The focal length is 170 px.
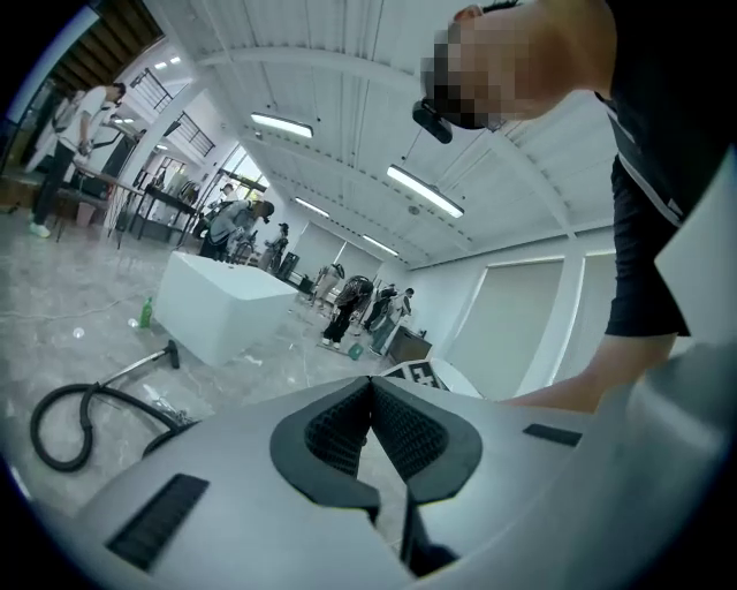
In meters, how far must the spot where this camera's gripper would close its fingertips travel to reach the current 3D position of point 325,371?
2.015

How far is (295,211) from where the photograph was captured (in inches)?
199.87

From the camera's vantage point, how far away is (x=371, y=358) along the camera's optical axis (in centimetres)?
312.7

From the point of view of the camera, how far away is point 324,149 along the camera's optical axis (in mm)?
2570

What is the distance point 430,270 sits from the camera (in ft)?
16.467

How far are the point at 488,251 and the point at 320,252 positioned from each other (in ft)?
14.825

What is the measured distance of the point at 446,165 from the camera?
1840mm

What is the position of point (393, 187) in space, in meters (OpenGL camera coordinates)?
(0.443, 1.936, -2.858)

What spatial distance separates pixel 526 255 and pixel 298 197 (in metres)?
5.641

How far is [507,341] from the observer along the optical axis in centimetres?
195.2

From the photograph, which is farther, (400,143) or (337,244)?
(337,244)

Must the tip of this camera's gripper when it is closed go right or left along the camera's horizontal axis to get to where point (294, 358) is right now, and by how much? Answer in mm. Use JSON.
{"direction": "left", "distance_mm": 828}

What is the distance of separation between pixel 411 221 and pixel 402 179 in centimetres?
172.3

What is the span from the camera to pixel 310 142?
2492mm

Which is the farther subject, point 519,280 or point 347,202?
point 347,202

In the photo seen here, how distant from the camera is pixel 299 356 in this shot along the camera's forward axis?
1.882 meters

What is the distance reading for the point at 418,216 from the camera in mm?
3014

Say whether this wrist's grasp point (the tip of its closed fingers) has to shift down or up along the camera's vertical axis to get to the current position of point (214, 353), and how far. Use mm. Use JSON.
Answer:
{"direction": "down", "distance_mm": 367}

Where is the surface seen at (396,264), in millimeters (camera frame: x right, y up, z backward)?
(906, 956, -5567)

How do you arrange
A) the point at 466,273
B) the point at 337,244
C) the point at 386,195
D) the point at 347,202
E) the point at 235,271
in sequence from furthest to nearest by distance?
the point at 337,244, the point at 347,202, the point at 466,273, the point at 386,195, the point at 235,271

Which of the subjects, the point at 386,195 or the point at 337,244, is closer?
the point at 386,195

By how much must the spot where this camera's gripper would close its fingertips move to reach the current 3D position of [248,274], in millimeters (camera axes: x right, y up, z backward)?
(-1339, 263, -1585)

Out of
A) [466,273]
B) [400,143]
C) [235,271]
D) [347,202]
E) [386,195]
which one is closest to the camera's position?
[235,271]

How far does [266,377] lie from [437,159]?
3030 millimetres

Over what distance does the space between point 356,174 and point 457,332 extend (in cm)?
343.9

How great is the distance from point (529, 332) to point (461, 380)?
1.089m

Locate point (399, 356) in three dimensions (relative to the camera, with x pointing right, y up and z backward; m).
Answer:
(0.586, -1.222, -3.243)
